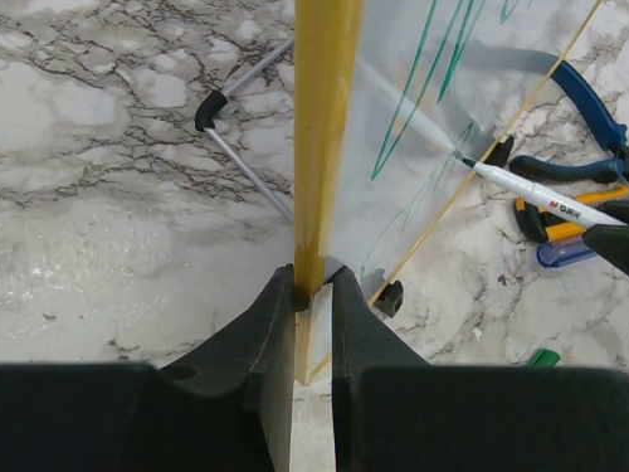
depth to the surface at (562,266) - 15.2 in.
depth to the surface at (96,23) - 11.0 in.
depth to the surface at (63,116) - 10.6 in.
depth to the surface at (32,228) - 10.1 in.
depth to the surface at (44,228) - 10.2 in.
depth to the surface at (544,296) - 14.8 in.
